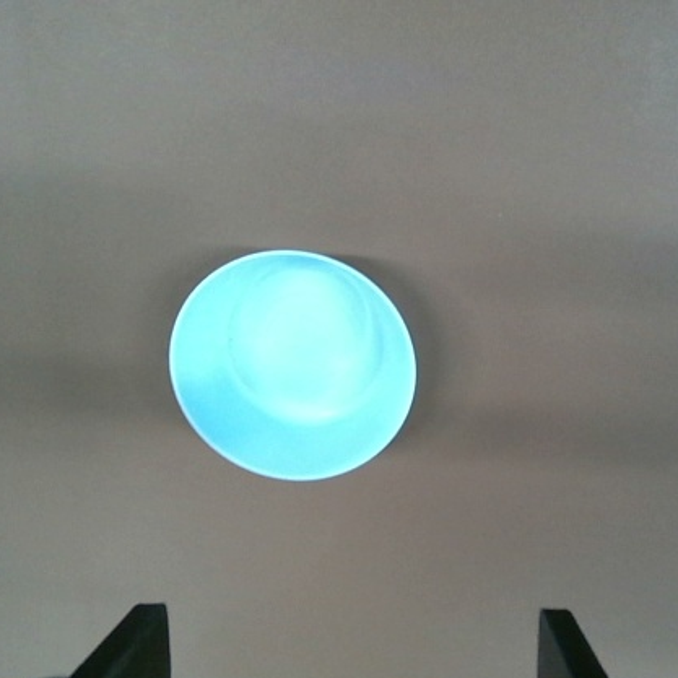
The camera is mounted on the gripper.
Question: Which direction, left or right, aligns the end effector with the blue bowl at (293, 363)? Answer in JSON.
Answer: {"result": "left"}

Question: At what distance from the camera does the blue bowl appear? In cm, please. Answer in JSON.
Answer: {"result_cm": 34.4}

